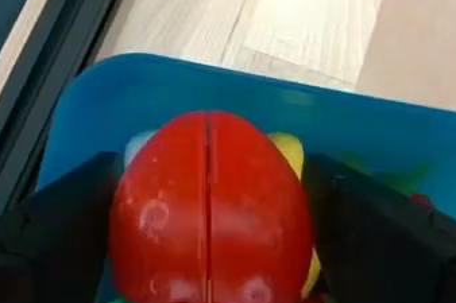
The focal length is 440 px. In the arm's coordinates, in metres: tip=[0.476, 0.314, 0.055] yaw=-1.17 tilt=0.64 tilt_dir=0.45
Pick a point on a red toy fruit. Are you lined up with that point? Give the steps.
Red toy fruit: pixel (212, 225)
Spot straight below the gripper: (213, 172)
Error right in the image: about -0.002 m
Error up in the image: about -0.013 m
Image right, in the arm's axes = (cos(yaw), sin(yaw)) = (cos(-1.17), sin(-1.17)) = (0.390, -0.921)
Image up, in the arm's axes = (-sin(yaw), cos(yaw)) = (0.921, 0.390)
Move = error right * image right + error up * image up = -0.002 * (0.390, -0.921) + (-0.013) * (0.921, 0.390) = (-0.013, -0.003) m
Goal = tip + move = (0.476, 0.314) + (-0.013, -0.003) = (0.463, 0.311) m
Distance to move = sqrt((-0.013)^2 + (-0.003)^2) = 0.013 m
Lined up (within 0.02 m)? 0.013 < 0.02, so yes
